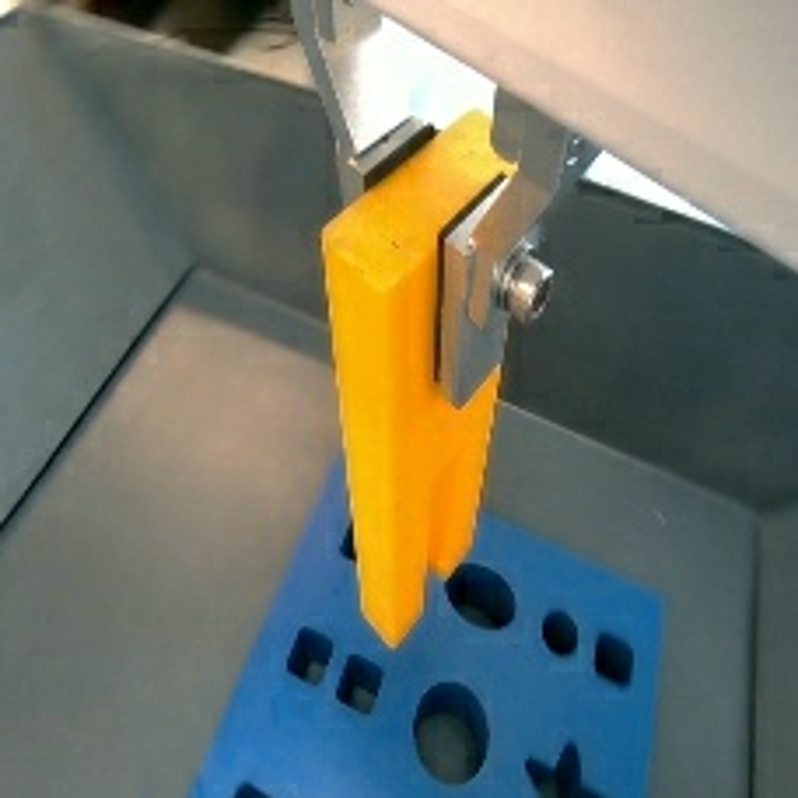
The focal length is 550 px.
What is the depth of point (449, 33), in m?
0.081
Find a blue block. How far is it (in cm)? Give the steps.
Position in the image: (526, 687)
Edges: (242, 681), (653, 722)
Span in the image = sqrt((653 - 242)**2 + (722 - 681)**2) = 413 px
True span ~ 23.7 cm
Distance = focal length * true span / span in the image = 550 * 23.7 / 413 = 31.6 cm
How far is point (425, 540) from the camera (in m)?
0.199
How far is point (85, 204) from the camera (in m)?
0.465
